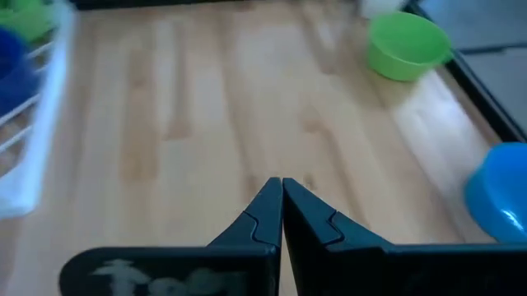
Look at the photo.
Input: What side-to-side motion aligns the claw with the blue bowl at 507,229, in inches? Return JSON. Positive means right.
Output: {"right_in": 9}
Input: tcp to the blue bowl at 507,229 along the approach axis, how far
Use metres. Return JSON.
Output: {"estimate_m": 0.13}
